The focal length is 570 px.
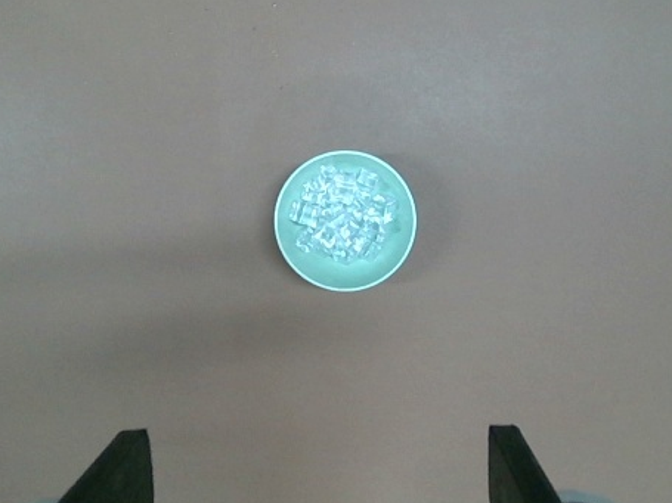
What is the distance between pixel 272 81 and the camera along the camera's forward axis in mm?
573

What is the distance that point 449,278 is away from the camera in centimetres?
60.2

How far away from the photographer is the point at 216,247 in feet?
1.979

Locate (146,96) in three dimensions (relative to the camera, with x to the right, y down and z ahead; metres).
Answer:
(-0.191, -0.157, 0.578)

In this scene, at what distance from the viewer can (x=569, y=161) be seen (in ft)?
1.896

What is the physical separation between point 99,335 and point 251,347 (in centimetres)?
16.3

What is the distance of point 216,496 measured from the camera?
0.652 m

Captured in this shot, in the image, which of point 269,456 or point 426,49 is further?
point 269,456

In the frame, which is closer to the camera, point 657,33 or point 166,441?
point 657,33

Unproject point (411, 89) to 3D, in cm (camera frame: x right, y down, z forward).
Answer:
(7.6, -16.5, 57.0)

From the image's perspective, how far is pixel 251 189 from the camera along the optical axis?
59.2 cm

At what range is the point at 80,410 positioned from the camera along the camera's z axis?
25.11 inches

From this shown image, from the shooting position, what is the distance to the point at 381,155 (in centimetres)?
58.2

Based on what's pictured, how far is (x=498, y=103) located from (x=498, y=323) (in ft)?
0.759

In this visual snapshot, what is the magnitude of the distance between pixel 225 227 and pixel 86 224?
0.475 ft

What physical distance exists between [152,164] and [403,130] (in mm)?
260

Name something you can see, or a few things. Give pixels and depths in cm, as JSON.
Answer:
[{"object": "ice", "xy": [343, 216], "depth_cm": 57.0}, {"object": "bowl", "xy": [284, 227], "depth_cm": 56.2}]
